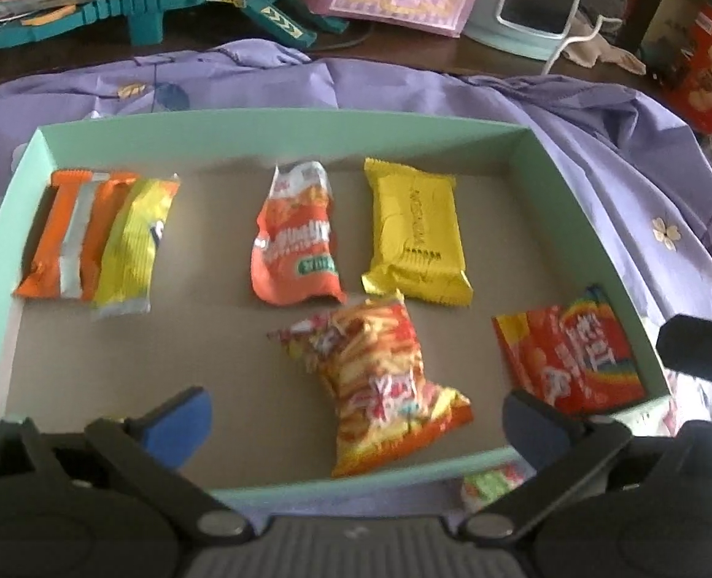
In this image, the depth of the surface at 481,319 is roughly 28.7cm.
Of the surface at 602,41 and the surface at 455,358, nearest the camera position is the surface at 455,358.
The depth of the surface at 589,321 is 26.4cm.
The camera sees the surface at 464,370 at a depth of 26.5cm.
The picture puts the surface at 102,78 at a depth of 35.6cm.
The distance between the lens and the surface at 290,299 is 26.0cm.
